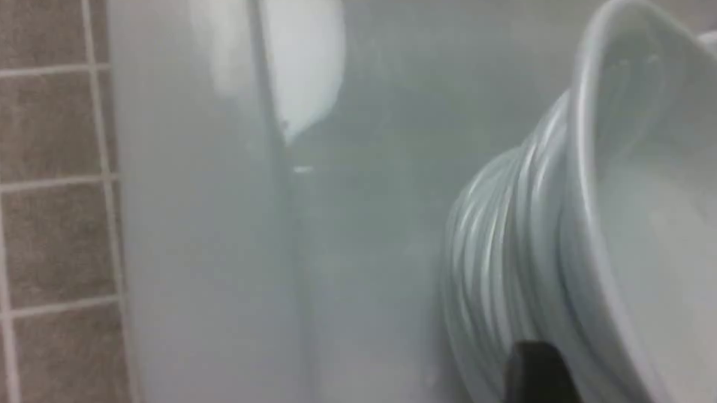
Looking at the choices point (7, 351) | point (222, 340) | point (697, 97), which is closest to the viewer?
point (222, 340)

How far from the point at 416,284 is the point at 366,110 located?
79mm

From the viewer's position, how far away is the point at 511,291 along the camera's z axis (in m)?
0.174

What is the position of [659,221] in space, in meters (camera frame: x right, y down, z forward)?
(0.089, 0.006, 0.198)

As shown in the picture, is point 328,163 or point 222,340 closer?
point 222,340

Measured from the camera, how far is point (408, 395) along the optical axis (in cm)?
26.3

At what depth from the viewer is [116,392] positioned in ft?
0.809

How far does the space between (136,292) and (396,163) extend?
17.7 cm

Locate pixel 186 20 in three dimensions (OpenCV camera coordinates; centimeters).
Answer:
(-3.4, -3.6, 13.9)

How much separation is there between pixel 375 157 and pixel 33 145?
0.133 meters

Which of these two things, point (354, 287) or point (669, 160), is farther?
point (354, 287)

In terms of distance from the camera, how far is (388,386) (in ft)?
0.861

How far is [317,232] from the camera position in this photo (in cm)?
27.7

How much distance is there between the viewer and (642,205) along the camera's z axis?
0.650ft

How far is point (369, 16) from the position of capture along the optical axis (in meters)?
0.314

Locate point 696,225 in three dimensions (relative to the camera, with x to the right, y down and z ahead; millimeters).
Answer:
(102, 7, 200)

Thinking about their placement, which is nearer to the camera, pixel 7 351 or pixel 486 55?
pixel 7 351

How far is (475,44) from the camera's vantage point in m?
0.319

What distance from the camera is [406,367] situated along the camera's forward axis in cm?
26.6

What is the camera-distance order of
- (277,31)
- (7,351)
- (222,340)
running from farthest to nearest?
(277,31) > (7,351) > (222,340)

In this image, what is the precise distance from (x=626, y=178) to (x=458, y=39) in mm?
142

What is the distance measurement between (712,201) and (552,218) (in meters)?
0.075

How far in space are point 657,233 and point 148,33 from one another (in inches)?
5.85
